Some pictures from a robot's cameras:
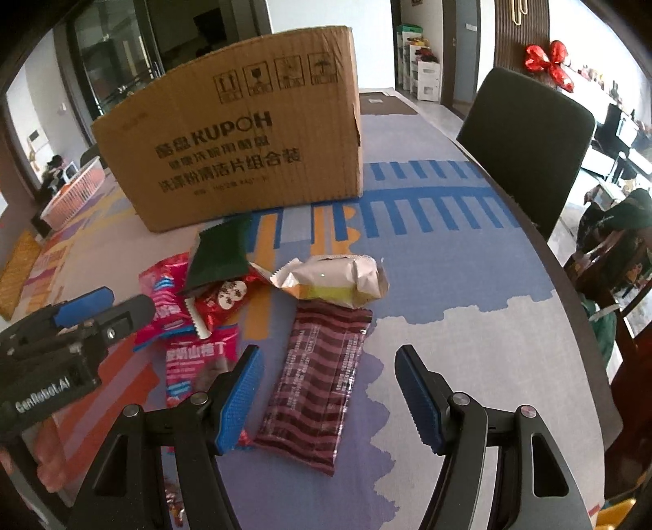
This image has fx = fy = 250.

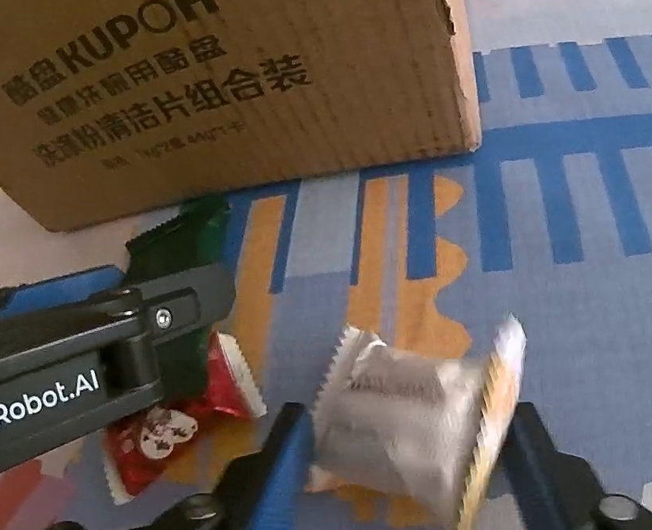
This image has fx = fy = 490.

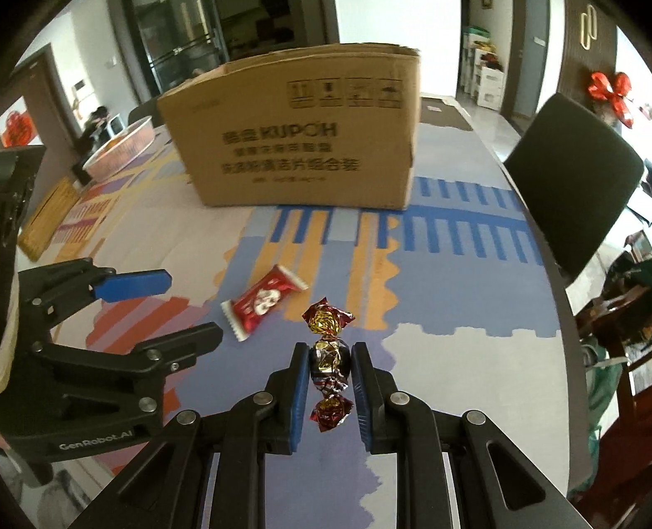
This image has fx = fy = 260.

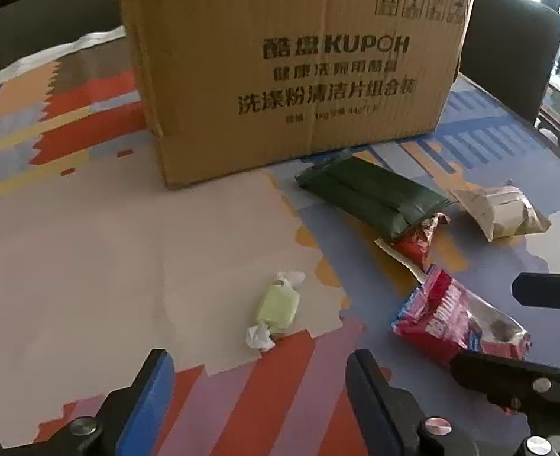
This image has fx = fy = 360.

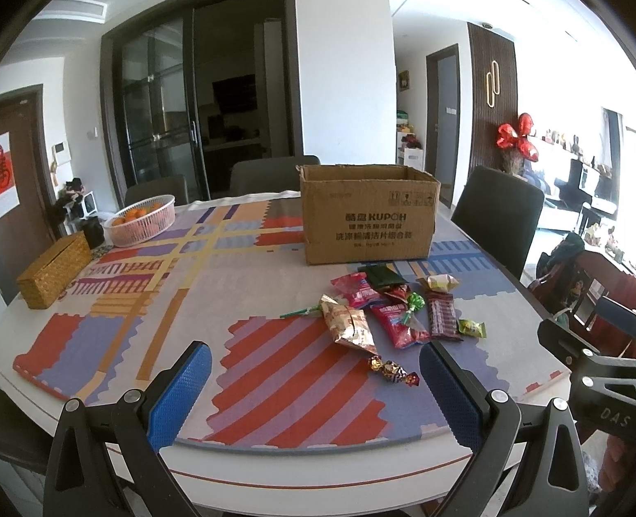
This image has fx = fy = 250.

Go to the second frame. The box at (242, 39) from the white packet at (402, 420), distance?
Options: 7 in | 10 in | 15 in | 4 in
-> 4 in
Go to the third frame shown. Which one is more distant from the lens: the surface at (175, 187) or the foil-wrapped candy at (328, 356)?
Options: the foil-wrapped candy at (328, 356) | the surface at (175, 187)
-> the surface at (175, 187)
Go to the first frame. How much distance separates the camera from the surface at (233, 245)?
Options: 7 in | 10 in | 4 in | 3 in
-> 7 in
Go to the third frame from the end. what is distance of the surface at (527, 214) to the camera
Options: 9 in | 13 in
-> 9 in
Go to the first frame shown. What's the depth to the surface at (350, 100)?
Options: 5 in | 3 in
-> 5 in
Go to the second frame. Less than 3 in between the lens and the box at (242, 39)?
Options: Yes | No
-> No
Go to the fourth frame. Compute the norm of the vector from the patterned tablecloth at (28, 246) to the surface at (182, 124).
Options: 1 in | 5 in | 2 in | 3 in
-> 5 in
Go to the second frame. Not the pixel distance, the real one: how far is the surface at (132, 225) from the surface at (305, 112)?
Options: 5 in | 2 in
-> 5 in
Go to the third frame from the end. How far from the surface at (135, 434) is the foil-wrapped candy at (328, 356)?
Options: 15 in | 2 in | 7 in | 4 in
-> 4 in
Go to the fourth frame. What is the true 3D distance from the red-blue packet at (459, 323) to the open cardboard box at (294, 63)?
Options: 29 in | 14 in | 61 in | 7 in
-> 7 in
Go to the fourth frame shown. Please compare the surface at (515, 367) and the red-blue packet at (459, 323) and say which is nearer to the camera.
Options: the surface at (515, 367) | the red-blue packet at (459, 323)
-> the surface at (515, 367)
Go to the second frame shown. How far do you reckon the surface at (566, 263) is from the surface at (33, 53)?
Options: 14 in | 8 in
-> 8 in
